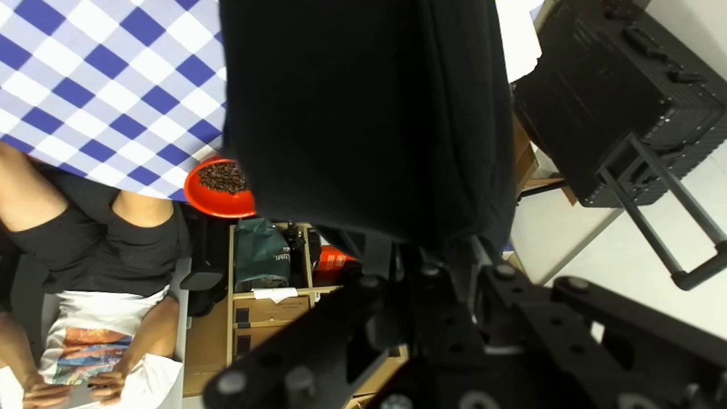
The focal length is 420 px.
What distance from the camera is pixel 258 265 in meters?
2.092

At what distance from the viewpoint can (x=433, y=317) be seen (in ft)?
0.324

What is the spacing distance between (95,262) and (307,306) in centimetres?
100.8

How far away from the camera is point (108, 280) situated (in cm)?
138.2

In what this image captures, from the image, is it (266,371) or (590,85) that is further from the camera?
(590,85)

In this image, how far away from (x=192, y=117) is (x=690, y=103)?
1200 mm

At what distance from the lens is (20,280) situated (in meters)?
1.355

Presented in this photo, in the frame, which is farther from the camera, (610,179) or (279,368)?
(610,179)

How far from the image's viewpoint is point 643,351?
0.346 feet

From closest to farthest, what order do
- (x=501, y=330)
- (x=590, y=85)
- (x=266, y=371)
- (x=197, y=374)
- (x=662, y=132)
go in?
(x=266, y=371) < (x=501, y=330) < (x=662, y=132) < (x=590, y=85) < (x=197, y=374)

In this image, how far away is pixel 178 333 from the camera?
1615mm

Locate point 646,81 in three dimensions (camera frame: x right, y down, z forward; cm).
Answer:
(76.7, -33.5, 112.8)

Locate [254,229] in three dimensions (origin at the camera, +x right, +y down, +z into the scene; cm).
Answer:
(-57.4, 12.7, 219.6)

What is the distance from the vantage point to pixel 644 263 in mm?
1742

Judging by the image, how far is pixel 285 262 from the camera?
7.010 feet

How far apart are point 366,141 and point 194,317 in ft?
7.189

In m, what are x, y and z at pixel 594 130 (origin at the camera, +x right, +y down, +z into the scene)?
(0.722, -0.232, 1.301)

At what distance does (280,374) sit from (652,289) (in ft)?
6.716

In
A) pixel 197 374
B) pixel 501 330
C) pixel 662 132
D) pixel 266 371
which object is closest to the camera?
pixel 266 371

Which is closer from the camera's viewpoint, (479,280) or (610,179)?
(479,280)

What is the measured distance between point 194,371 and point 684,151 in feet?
6.969

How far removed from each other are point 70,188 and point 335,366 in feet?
4.781

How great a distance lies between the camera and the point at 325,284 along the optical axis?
224.0 cm
